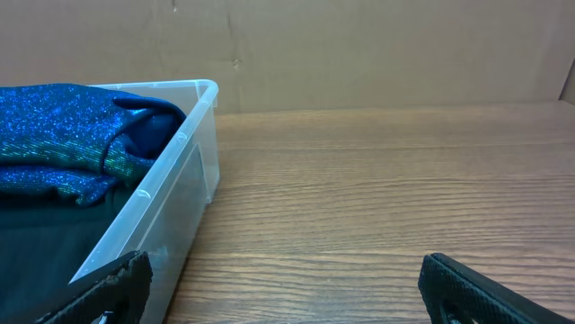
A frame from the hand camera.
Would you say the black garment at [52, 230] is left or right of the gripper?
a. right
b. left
b. left
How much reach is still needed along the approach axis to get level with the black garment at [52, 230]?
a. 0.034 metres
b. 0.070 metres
b. 0.070 metres
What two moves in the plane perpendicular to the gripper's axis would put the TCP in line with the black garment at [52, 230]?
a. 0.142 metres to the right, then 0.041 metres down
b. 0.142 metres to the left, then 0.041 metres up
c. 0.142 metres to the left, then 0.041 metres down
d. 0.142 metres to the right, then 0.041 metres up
c. 0.142 metres to the left, then 0.041 metres down
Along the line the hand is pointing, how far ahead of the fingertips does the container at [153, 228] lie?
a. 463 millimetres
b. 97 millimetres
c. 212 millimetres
b. 97 millimetres
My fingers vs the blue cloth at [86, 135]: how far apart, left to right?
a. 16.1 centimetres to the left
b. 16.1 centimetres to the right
a. 16.1 centimetres to the left
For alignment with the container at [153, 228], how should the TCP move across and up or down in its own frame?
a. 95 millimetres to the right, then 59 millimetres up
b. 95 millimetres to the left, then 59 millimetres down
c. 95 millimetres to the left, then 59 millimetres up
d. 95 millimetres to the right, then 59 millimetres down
b. 95 millimetres to the left, then 59 millimetres down
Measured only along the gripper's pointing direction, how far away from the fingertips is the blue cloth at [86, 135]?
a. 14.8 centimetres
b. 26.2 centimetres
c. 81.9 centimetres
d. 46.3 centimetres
a. 14.8 centimetres
